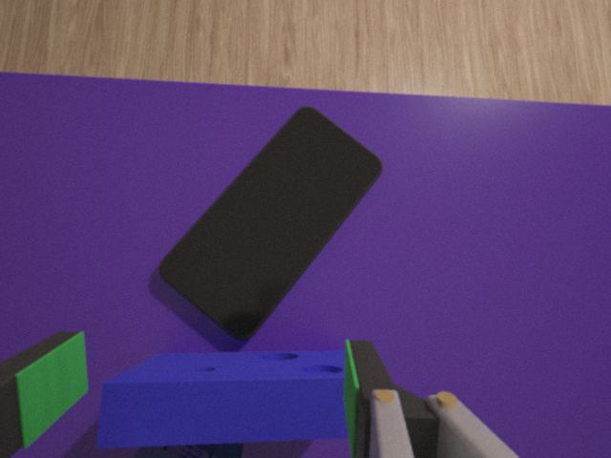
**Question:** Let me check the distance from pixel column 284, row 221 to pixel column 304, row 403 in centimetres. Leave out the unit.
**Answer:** 11.5

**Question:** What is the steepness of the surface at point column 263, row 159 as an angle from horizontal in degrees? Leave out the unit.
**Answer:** 1

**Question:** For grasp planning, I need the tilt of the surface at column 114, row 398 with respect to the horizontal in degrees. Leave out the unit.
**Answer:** 0

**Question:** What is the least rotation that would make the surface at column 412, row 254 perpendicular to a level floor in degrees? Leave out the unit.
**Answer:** 90

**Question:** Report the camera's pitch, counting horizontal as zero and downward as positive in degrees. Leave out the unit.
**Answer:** 78

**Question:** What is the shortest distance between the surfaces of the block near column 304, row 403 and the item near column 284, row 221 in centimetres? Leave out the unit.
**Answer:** 0.8

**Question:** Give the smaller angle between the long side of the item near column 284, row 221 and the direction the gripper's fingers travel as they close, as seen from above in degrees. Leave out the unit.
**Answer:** 53

